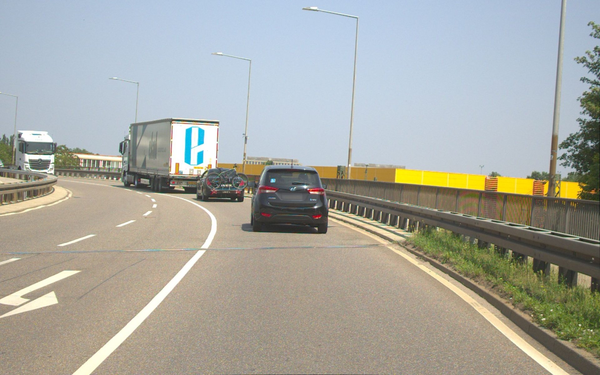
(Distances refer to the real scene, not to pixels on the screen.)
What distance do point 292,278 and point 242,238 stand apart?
8069 mm

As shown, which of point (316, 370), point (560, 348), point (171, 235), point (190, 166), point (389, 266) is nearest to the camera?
point (316, 370)

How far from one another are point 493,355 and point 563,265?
237 centimetres

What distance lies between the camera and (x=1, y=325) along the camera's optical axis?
10247 millimetres

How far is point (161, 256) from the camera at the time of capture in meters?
18.2

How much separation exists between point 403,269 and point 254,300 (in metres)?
4.80

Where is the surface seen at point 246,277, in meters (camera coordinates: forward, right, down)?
(15.21, -0.73, 1.32)

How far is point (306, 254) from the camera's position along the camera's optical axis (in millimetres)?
19228

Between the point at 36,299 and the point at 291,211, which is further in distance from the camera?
the point at 291,211

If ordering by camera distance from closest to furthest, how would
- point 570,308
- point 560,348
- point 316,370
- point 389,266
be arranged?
1. point 316,370
2. point 560,348
3. point 570,308
4. point 389,266

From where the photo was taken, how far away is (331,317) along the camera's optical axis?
1121cm

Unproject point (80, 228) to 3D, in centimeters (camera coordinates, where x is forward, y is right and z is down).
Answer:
(2485, -505, 103)

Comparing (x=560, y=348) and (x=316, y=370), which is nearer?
(x=316, y=370)

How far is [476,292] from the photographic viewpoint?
13.6 m

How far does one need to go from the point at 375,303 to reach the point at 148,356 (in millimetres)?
4370

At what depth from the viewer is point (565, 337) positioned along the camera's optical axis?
9.09 meters

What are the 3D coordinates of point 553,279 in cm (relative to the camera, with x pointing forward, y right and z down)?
(1284, 307, 114)

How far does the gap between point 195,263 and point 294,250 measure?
3.58 m

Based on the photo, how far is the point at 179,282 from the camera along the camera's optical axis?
14.4 meters

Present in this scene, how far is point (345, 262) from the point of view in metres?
17.8

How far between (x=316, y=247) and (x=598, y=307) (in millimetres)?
11261

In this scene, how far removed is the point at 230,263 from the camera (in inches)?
679
